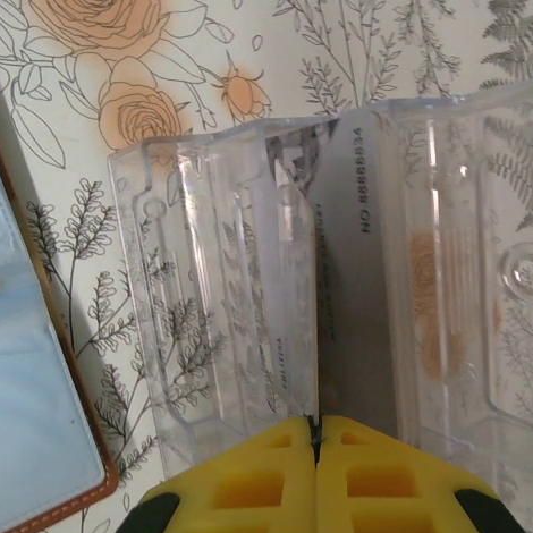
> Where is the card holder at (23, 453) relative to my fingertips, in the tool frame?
8.3 centimeters to the left, 2.8 centimeters down and 2.2 centimeters forward
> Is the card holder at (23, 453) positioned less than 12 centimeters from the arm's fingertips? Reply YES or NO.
YES
